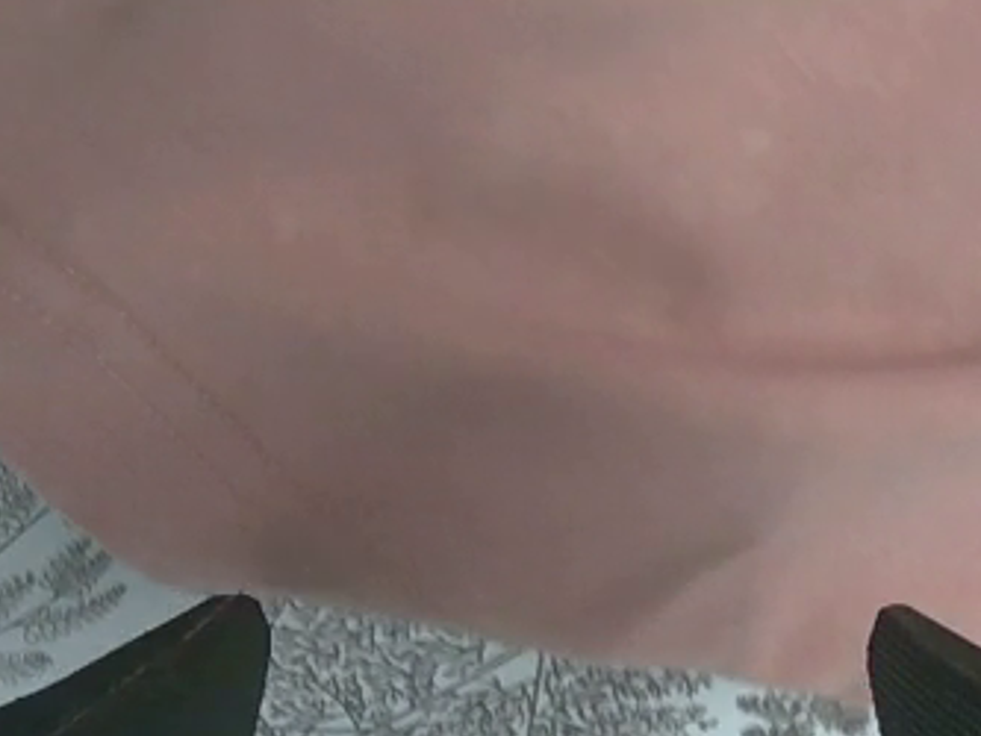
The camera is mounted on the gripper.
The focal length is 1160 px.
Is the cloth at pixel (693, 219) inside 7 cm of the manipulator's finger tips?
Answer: yes
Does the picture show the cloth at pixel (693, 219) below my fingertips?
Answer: no
